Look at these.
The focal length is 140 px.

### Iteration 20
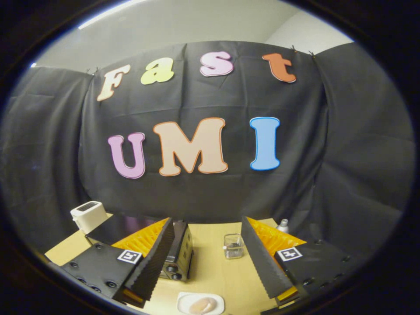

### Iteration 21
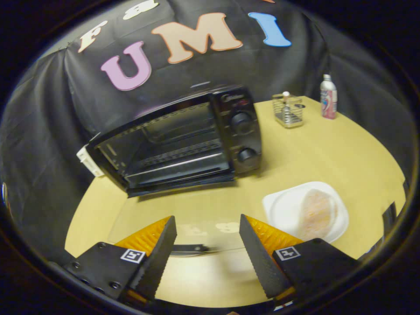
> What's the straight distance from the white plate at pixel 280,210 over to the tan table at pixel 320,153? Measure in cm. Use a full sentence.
The white plate at pixel 280,210 and the tan table at pixel 320,153 are 21.3 cm apart.
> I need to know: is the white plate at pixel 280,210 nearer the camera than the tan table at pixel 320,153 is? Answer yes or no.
Yes
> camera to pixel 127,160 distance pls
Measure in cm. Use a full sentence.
Pixel 127,160 appears at a camera distance of 32.6 cm.
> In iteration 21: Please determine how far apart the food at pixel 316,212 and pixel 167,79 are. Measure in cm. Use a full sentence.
The vector from the food at pixel 316,212 to pixel 167,79 has a length of 76.3 cm.

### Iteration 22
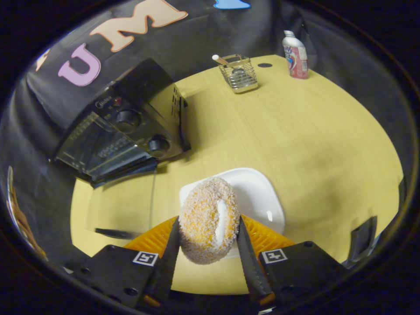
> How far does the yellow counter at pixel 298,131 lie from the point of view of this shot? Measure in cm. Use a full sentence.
In this image, the depth of the yellow counter at pixel 298,131 is roughly 22.8 cm.
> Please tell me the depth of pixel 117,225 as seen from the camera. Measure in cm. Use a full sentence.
The depth of pixel 117,225 is 23.7 cm.
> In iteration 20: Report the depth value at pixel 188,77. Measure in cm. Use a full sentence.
Pixel 188,77 appears at a camera distance of 66.3 cm.
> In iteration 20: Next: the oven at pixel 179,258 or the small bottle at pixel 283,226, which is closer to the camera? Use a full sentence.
Between the oven at pixel 179,258 and the small bottle at pixel 283,226, the lens is nearest to the oven.
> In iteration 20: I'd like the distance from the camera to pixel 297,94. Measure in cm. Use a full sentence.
Pixel 297,94 has a depth from the camera of 63.4 cm.
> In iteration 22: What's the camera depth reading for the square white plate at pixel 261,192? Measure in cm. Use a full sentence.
By my estimate, the square white plate at pixel 261,192 is 18.9 cm from the camera.
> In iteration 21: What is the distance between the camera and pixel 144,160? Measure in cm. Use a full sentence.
Looking through the camera, pixel 144,160 is about 36.5 cm away.
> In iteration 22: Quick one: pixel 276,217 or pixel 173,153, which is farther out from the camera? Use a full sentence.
Checking pixel 173,153 against pixel 276,217, the farther from the camera turns out to be pixel 173,153.
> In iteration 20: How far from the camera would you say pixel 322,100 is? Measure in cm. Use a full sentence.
Pixel 322,100 sits 62.0 cm from the camera.
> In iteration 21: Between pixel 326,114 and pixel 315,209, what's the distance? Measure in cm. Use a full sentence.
The 3D distance between pixel 326,114 and pixel 315,209 comes to 44.9 cm.
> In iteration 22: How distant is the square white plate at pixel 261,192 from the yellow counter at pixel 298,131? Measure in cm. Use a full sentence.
The direct distance between the yellow counter at pixel 298,131 and the square white plate at pixel 261,192 works out to 15.2 cm.
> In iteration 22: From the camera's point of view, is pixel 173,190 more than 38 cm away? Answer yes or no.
No
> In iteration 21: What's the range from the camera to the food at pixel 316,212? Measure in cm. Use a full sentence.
The food at pixel 316,212 is at a depth of 16.9 cm.
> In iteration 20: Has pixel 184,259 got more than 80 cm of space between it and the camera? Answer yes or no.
No
